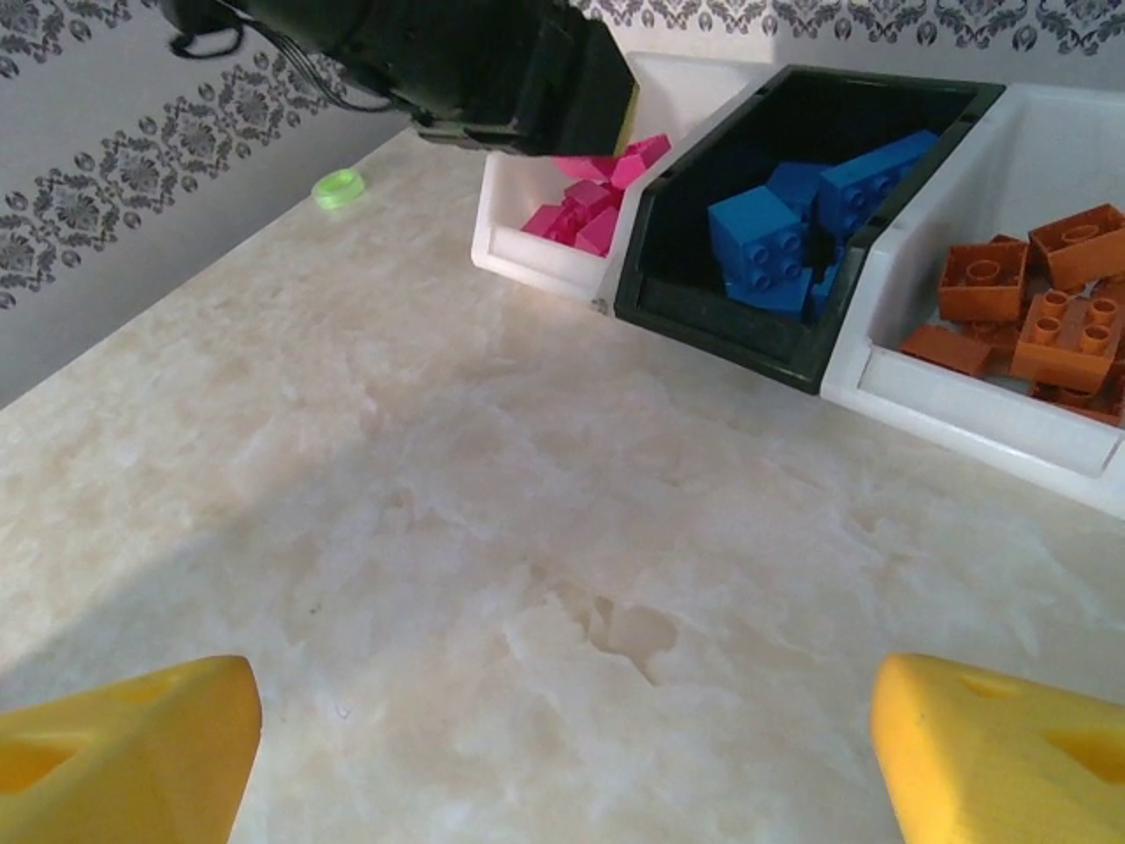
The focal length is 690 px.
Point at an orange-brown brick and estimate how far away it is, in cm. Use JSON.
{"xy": [1073, 333], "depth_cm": 27.0}
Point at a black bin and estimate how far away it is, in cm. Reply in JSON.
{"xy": [814, 113], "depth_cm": 39.7}
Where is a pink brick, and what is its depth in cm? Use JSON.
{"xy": [595, 238], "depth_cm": 41.5}
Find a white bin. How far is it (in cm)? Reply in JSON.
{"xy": [1041, 159], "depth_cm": 33.4}
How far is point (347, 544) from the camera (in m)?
0.356
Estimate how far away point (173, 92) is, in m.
0.593
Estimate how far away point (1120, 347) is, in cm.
27.9
